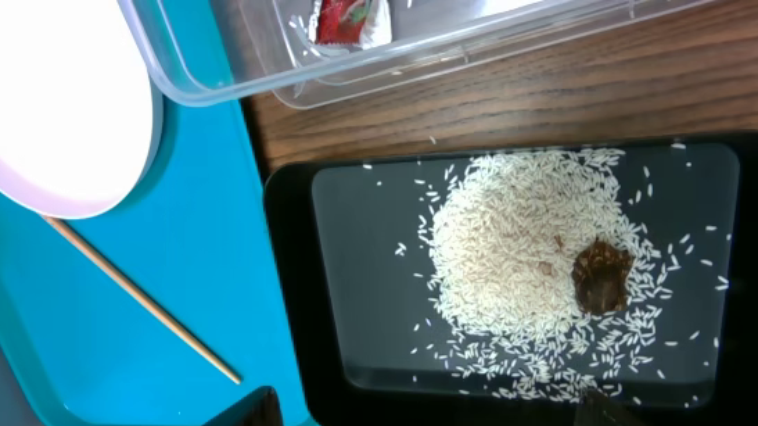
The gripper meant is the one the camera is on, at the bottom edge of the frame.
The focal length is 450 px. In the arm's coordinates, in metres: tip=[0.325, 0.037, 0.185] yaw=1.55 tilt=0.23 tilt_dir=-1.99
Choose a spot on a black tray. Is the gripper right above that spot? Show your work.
Black tray: pixel (341, 217)
Spot straight below the gripper: (492, 204)
Gap right in the picture ~ -0.097 m
Gap up in the picture ~ -0.015 m
Picture right, in the arm's axes = (cos(yaw), sin(yaw)) = (cos(1.55), sin(1.55)) = (0.021, 1.000)
Picture up, in the arm's axes = (-sin(yaw), cos(yaw)) = (-1.000, 0.021)
Move = gap right * picture right + gap up * picture up = -0.097 * (0.021, 1.000) + (-0.015) * (-1.000, 0.021) = (0.013, -0.097) m
New position = tip + move = (0.325, 0.037) + (0.013, -0.097) = (0.338, -0.060) m
Length of the move = sqrt(0.013**2 + (-0.097)**2) = 0.098 m
Lined up (within 0.02 m)? 0.098 >= 0.02, so no
